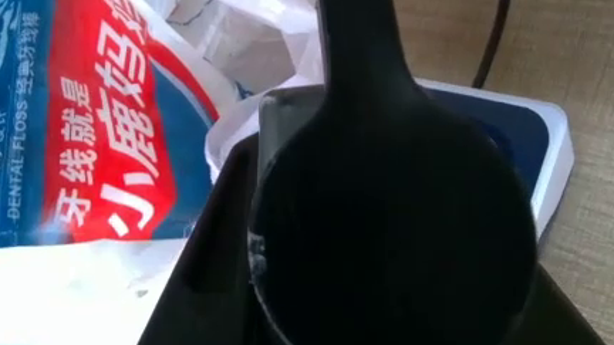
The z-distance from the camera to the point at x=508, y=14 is 23.2 cm.
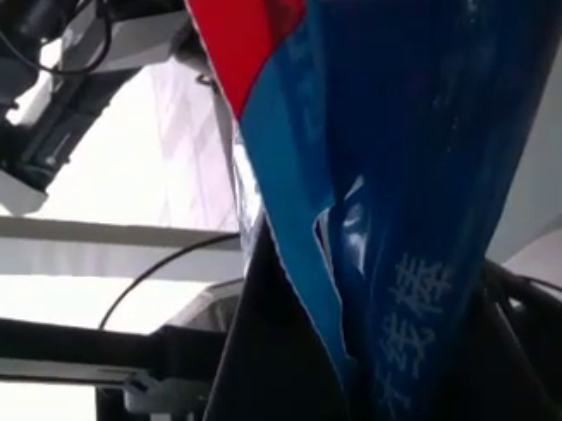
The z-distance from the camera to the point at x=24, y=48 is 54.5 cm.
